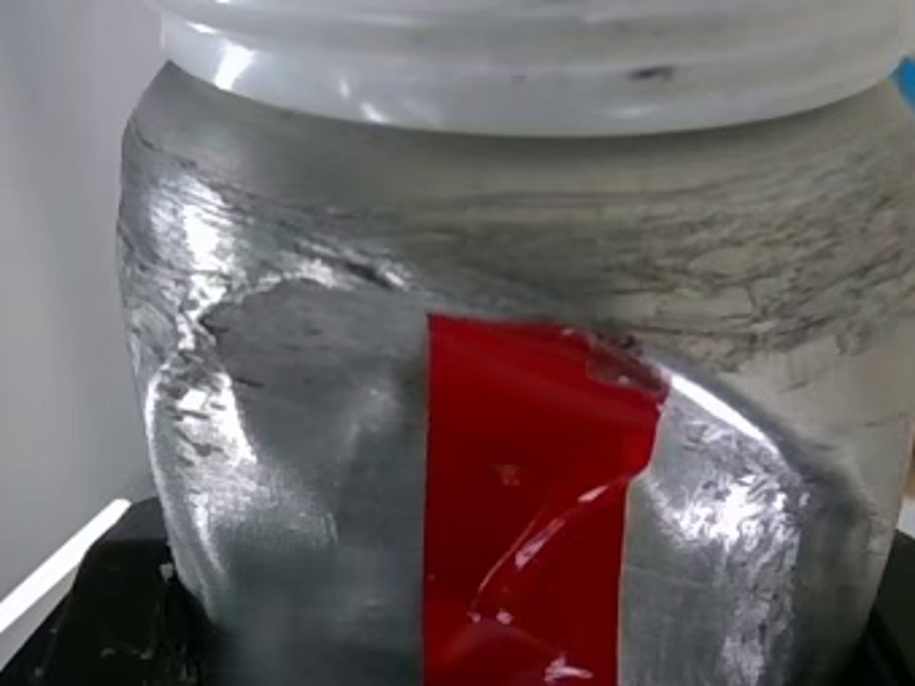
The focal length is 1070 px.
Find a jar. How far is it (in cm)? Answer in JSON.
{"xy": [527, 298], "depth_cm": 5.6}
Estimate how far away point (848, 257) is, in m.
0.06
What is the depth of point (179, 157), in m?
0.06
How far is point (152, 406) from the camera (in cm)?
6.8
